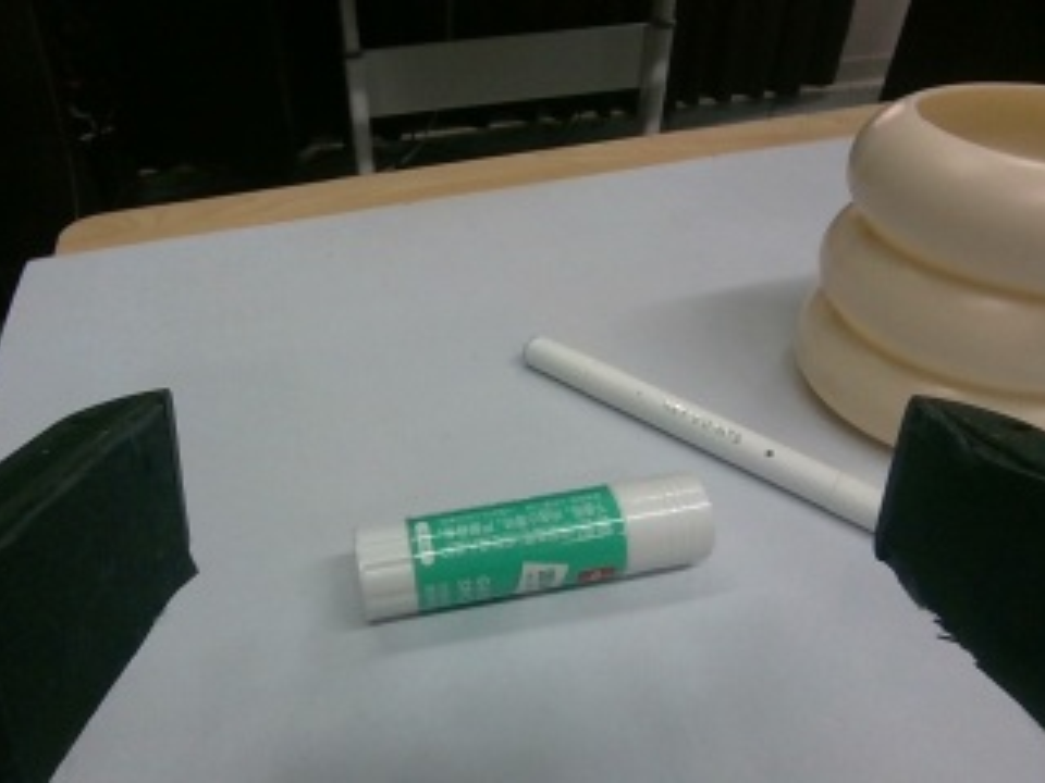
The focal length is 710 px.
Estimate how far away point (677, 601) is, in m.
0.196
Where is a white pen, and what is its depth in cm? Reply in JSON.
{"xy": [850, 497], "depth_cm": 21.2}
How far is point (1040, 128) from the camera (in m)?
0.237
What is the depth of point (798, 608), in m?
0.194
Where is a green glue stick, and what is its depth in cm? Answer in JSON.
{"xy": [609, 530], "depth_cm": 18.8}
